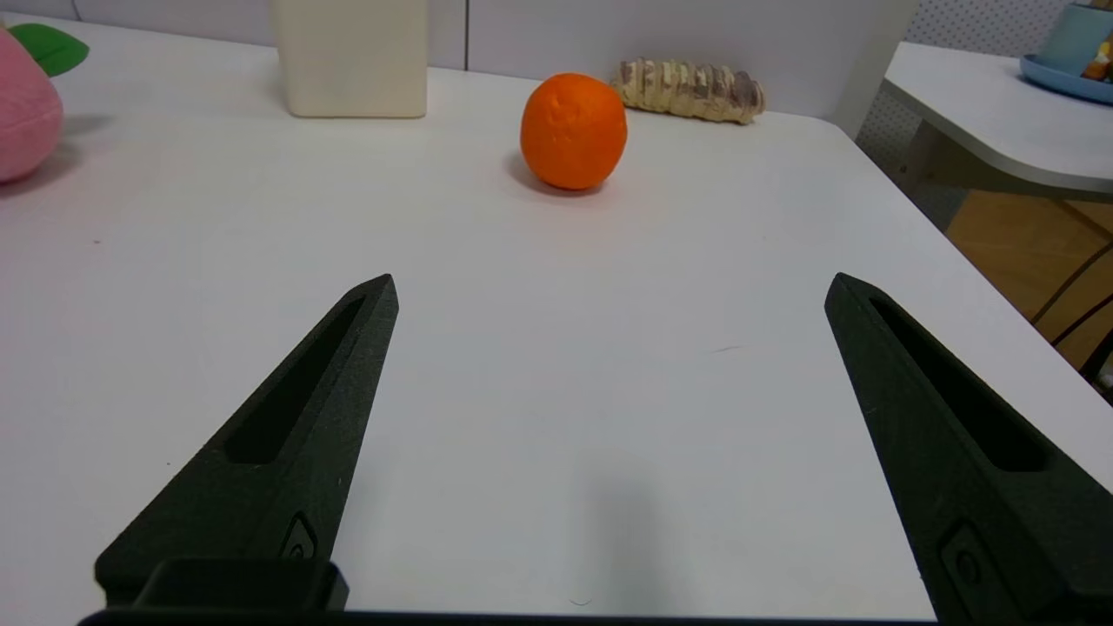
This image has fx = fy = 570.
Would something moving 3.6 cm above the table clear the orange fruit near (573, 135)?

no

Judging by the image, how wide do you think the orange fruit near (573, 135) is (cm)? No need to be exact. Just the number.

7

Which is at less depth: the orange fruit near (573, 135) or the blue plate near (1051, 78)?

orange fruit

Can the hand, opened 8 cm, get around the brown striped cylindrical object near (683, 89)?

yes

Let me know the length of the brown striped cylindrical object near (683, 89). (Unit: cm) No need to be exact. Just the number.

15

